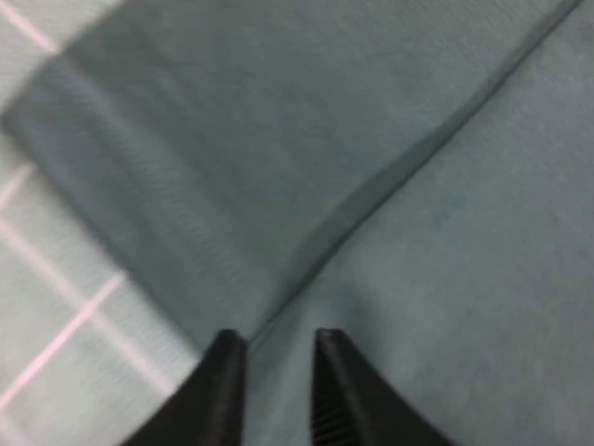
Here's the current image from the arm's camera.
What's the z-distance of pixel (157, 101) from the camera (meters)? 0.139m.
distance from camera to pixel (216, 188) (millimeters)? 141mm.
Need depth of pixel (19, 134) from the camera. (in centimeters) 14.6cm.
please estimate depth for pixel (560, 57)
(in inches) 5.0in.
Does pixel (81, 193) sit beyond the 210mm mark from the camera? No.
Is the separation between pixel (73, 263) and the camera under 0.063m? No.
